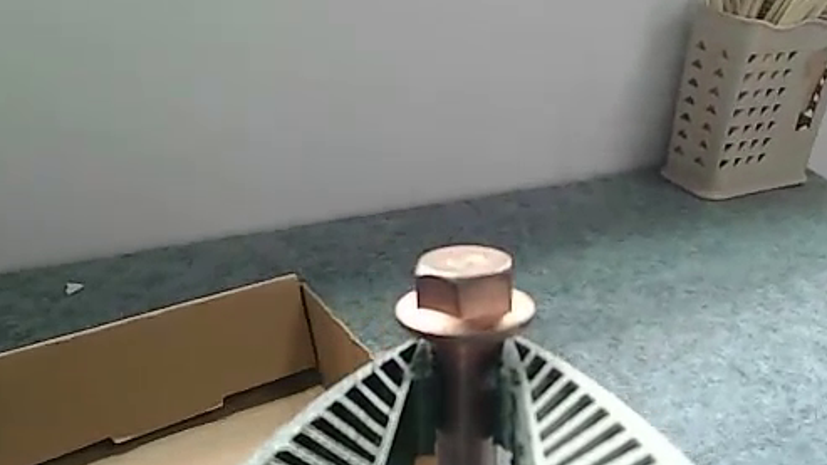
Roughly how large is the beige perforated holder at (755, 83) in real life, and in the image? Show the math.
Physical size ~ 15.5 cm
Opposite edges: (736, 196), (773, 25)
Size in the image = sqrt((773 - 736)**2 + (196 - 25)**2) = 175 px
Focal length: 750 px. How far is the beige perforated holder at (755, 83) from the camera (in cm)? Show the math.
Distance from the camera = focal length * physical size / size in the image = 750 * 15.5 / 175 = 66.4 cm
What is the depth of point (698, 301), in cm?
52.1
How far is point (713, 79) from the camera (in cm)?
64.7
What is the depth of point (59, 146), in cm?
44.4
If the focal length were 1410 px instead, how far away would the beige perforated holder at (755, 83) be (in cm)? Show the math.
Distance from the camera = focal length * physical size / size in the image = 1410 * 15.5 / 175 = 124.9 cm
